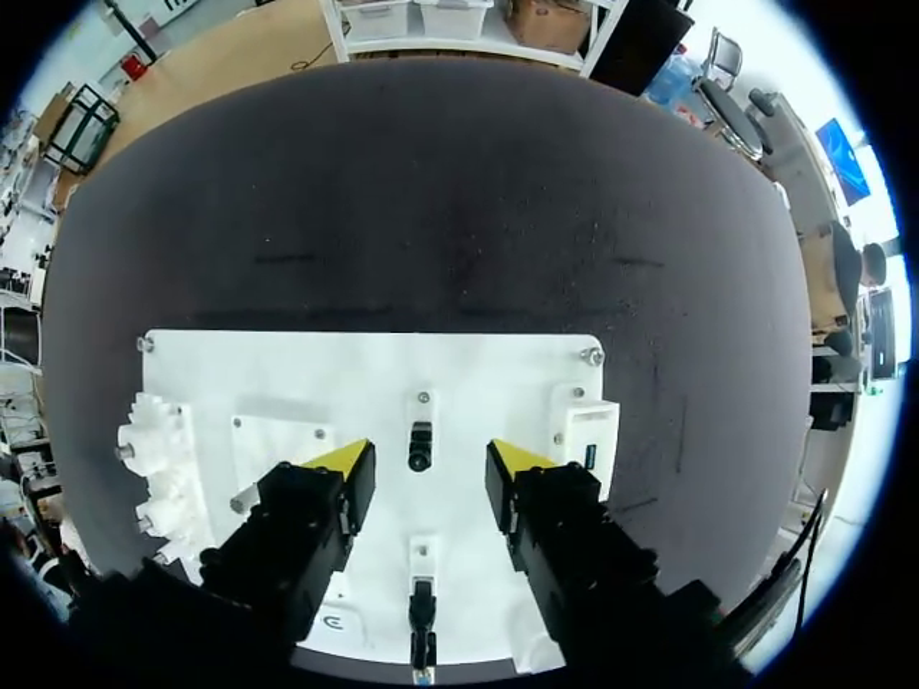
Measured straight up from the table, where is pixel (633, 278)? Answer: 0.0 inches
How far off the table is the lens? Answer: 5.9 inches
